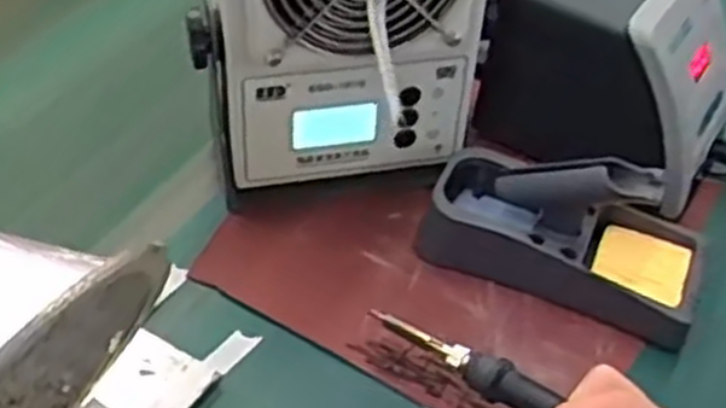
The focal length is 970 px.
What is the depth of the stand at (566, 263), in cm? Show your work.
Endpoints: (430, 196), (697, 293)
Real span ≈ 17.0 cm
Span in pixels = sqrt((697 - 430)^2 + (293 - 196)^2) = 284 px
Depth = focal length * real span / span in pixels = 970 * 17.0 / 284 = 58.1 cm
